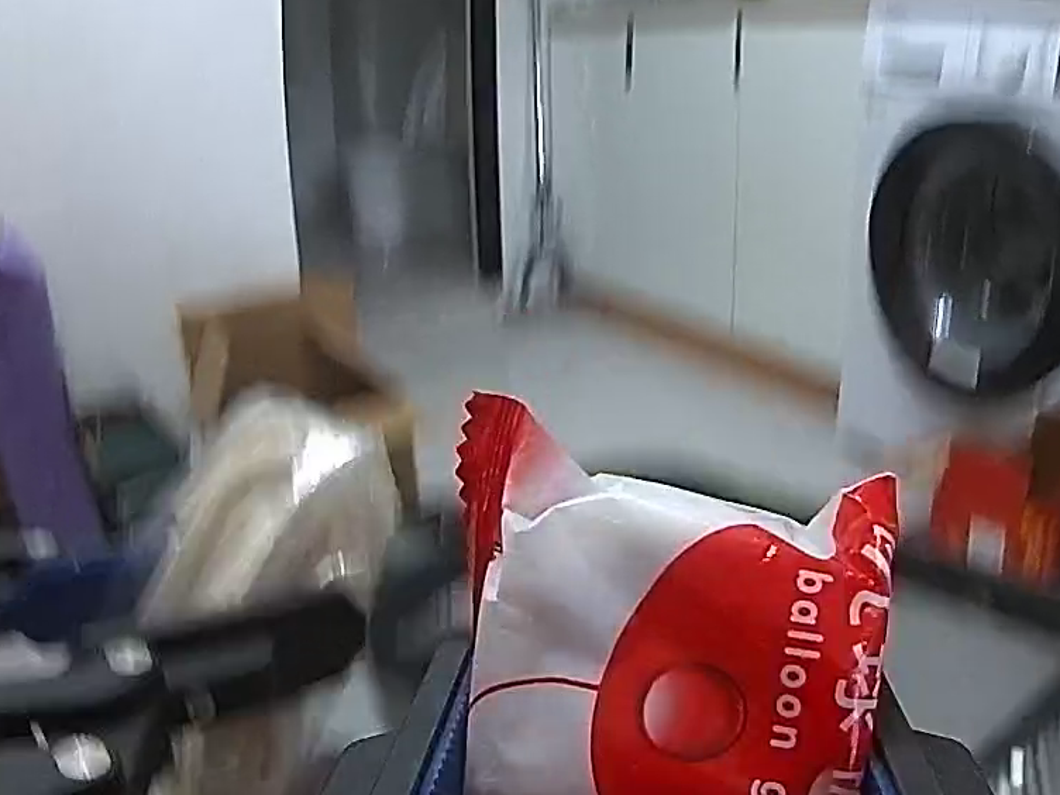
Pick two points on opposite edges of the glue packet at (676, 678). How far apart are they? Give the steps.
True span ≈ 4.7 cm
Edges: (474, 636), (874, 719)
Span in pixels = √((874 − 474)² + (719 − 636)²) = 409 px
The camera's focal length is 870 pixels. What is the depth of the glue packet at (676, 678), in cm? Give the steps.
Depth = focal length × true span / span in pixels = 870 × 4.7 / 409 = 10.0 cm
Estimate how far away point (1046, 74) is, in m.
1.07
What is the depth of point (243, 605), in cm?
13.1
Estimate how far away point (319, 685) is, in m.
0.13
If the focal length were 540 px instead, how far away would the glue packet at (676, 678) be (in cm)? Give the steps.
Depth = focal length × true span / span in pixels = 540 × 4.7 / 409 = 6.2 cm
